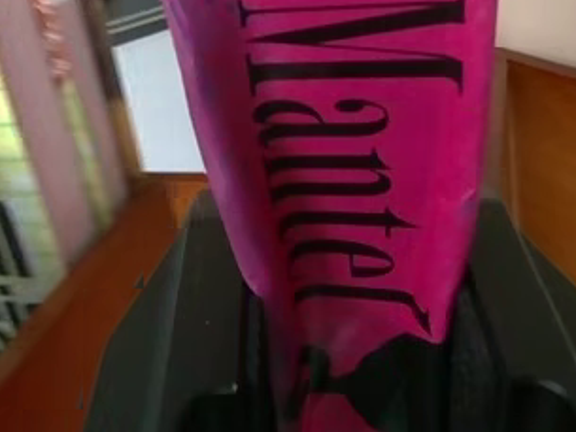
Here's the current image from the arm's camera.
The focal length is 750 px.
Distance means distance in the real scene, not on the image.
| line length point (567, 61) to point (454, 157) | 12.1 in |
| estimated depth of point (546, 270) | 2.8 in |
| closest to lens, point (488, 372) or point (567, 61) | Point (488, 372) |
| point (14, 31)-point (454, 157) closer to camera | Point (454, 157) |
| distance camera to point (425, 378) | 2.8 in |
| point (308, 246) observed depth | 2.6 in |
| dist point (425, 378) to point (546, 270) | 0.6 in |
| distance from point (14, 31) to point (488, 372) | 9.1 in |
